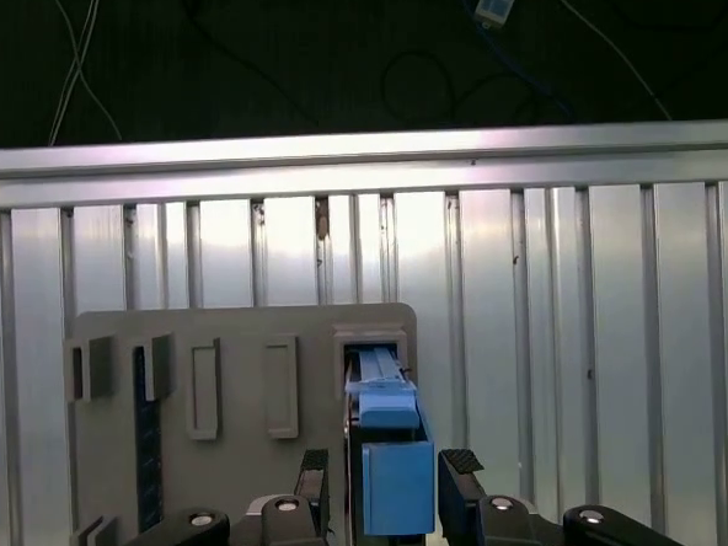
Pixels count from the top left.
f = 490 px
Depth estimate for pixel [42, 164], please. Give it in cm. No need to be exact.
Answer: 30
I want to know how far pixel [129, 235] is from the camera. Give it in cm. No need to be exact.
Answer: 31
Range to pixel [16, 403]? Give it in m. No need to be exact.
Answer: 0.30
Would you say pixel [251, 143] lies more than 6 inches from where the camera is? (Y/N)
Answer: Y
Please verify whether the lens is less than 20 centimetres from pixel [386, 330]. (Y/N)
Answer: N
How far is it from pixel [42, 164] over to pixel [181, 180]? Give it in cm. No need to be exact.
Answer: 9
